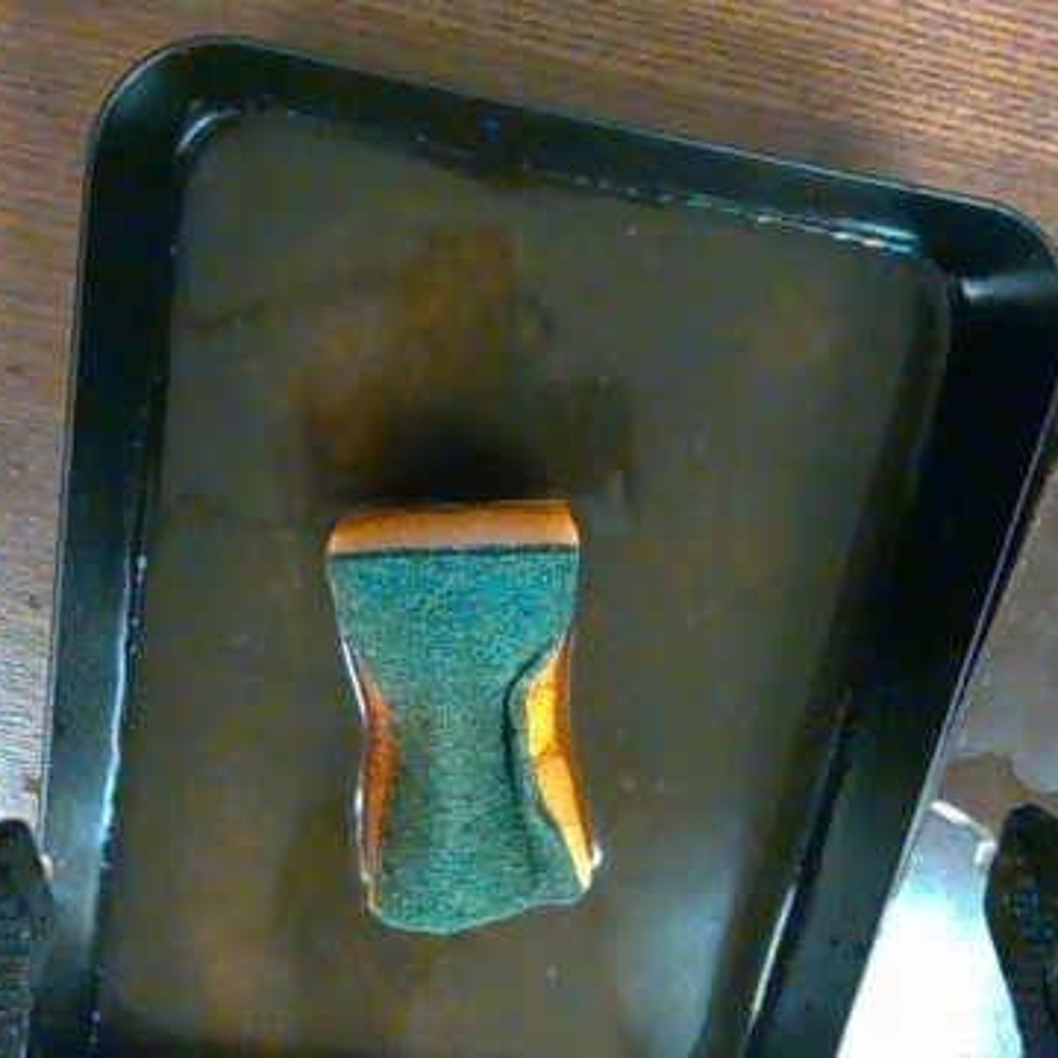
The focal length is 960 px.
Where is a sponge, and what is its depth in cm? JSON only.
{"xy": [459, 721], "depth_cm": 21.0}
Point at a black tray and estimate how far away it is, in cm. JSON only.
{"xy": [127, 442], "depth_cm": 21.5}
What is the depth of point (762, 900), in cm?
26.2
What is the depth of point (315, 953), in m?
0.256
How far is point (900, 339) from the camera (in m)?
0.226
